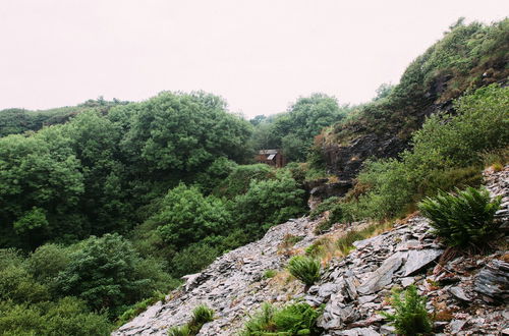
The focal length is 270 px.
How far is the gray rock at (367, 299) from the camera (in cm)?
405.5
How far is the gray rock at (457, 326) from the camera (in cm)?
292.6
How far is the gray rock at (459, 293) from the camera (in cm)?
327.5
